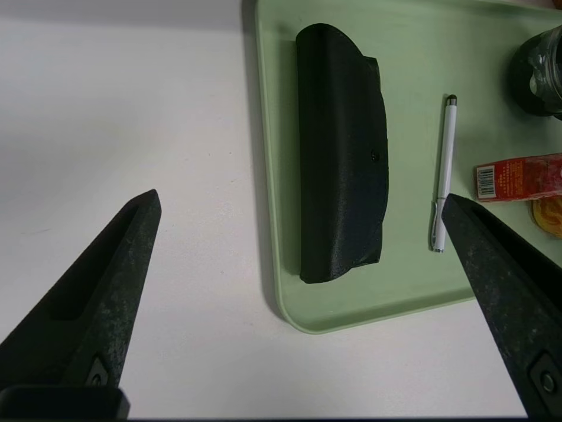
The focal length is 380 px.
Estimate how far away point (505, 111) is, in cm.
36.4
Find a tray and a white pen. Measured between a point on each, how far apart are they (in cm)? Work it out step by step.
Tray: pixel (443, 43), depth: about 33.6 cm
White pen: pixel (451, 110), depth: about 33.2 cm
Difference across the image: about 6.1 cm
Depth difference = 33.6 - 33.2 = 0.4 cm
Distance = sqrt(difference across the image^2 + depth difference^2) = sqrt(6.1^2 + 0.4^2) = 6.1 cm
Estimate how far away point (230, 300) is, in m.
0.272
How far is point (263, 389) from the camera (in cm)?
28.1
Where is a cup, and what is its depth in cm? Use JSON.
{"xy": [558, 68], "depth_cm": 33.6}
